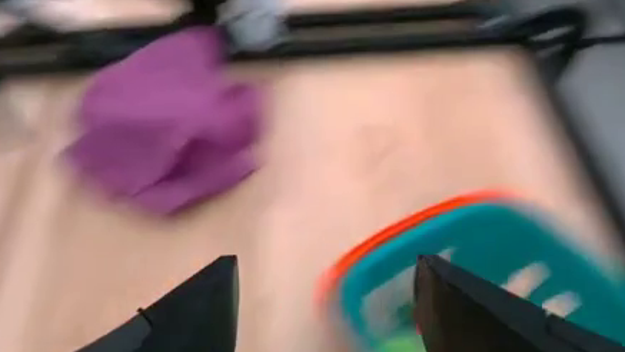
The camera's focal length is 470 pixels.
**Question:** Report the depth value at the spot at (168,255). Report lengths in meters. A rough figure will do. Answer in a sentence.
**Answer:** From the look of it, the spot at (168,255) is 0.40 m from the camera.

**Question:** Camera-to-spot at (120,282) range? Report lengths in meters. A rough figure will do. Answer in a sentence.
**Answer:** The camera's distance to the spot at (120,282) comes out to 0.38 m.

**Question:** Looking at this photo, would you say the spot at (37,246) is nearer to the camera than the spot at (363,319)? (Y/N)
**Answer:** N

